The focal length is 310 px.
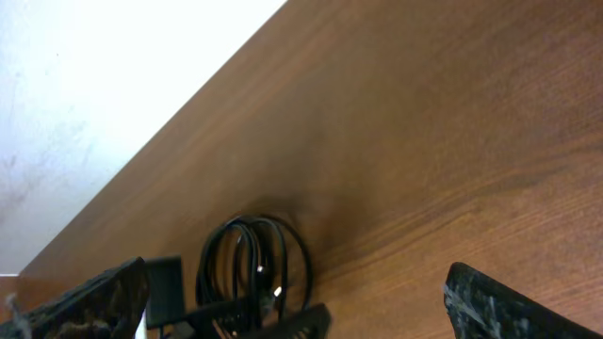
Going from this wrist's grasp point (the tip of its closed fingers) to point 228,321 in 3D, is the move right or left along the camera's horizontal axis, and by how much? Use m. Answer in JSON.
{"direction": "left", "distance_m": 0.065}

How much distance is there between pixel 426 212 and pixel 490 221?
5.0 cm

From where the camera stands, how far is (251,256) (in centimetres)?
37.6

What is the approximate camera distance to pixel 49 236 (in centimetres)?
80.3

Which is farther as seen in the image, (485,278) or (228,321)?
(228,321)

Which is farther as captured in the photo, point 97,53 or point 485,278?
point 97,53

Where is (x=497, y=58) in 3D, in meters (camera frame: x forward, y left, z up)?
(0.277, -0.182, 0.100)

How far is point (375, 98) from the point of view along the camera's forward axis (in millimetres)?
342

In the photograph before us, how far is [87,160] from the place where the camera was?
24.93 inches

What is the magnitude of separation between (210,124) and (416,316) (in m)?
0.42

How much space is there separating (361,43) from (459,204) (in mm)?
227

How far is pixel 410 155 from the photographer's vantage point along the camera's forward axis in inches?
11.80

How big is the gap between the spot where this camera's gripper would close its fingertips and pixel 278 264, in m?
0.27

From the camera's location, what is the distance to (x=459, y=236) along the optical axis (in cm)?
25.5

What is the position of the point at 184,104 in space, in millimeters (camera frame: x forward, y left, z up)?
(598, 225, 126)

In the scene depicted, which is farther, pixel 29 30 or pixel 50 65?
pixel 50 65

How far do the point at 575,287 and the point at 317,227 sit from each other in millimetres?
214

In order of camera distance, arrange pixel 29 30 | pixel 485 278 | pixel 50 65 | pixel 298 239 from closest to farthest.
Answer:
1. pixel 485 278
2. pixel 298 239
3. pixel 29 30
4. pixel 50 65

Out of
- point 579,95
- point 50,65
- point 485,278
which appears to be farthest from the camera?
point 50,65

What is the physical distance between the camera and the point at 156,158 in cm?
60.5

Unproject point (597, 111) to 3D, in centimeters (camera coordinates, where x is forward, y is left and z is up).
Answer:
(22.5, -22.1, 4.2)

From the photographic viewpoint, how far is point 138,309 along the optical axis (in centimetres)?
8.9

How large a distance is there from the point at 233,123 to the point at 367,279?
314 millimetres

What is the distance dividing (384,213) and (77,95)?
0.53 metres

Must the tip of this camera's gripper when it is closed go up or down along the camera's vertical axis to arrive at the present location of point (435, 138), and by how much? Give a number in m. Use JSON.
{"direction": "up", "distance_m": 0.063}

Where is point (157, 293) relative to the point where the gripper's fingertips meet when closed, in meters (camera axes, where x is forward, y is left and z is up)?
(0.105, 0.092, -0.047)

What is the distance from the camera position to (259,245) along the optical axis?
1.237 feet
